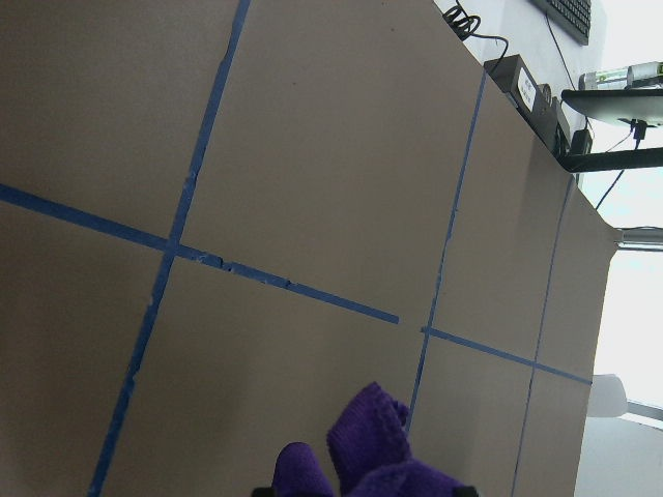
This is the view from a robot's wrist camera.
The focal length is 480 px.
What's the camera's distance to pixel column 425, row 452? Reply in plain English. Pixel column 425, row 452 has a depth from the camera of 673 millimeters.
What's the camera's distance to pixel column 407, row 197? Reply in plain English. Pixel column 407, row 197 has a depth from the camera of 606 millimeters.
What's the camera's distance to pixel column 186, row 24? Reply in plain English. Pixel column 186, row 24 has a depth from the camera of 380 millimeters.
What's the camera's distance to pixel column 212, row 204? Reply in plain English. Pixel column 212, row 204 has a depth from the camera of 406 millimeters.
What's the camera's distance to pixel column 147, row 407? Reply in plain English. Pixel column 147, row 407 has a depth from the camera of 375 millimeters.
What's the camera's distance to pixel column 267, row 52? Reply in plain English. Pixel column 267, row 52 has a depth from the camera of 438 millimeters.
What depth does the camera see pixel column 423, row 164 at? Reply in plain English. The depth at pixel column 423, row 164 is 626 millimeters.
